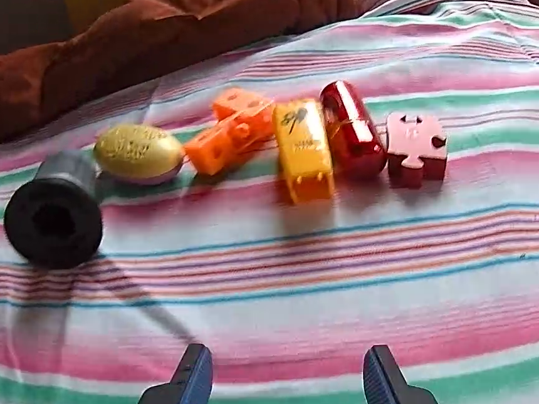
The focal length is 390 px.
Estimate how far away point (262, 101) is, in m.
0.226
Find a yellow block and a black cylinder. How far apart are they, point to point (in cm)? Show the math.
Yellow block: at (305, 152), depth ≈ 18.0 cm
Black cylinder: at (54, 221), depth ≈ 18.4 cm
Offset in the image plane ≈ 14.0 cm
Depth offset = 18.4 − 18.0 = 0.4 cm
Distance = √(offset in the image plane² + depth offset²) = √(14.0² + 0.4²) = 14.0 cm
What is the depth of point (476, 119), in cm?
21.0
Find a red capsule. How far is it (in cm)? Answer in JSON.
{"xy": [352, 130], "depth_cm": 19.1}
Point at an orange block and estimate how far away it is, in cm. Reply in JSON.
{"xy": [233, 130], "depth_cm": 21.4}
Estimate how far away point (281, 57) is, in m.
0.282
